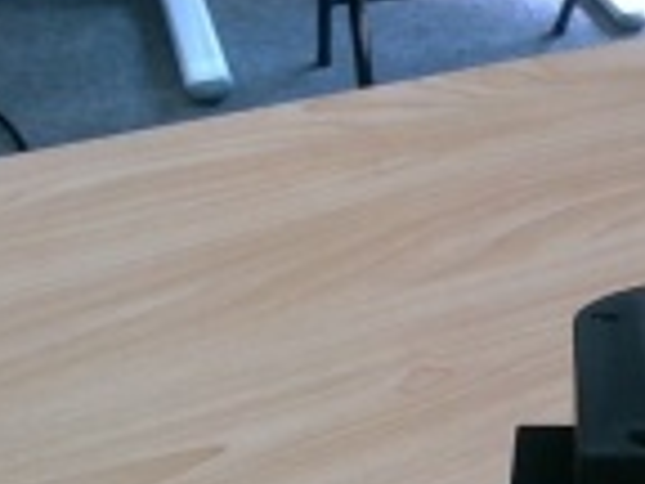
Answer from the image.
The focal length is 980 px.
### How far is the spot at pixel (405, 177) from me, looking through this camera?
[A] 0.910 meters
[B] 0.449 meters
B

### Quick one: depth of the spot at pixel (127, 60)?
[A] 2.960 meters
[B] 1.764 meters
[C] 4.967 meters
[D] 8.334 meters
B

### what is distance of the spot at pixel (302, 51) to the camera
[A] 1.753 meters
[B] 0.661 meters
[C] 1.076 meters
A

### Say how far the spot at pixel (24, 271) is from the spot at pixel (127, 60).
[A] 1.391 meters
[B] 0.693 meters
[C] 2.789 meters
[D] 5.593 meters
A

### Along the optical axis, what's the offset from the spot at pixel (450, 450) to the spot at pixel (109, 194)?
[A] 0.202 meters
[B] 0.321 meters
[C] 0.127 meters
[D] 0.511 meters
C

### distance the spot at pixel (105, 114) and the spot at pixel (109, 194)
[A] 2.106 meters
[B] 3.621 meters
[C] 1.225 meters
C

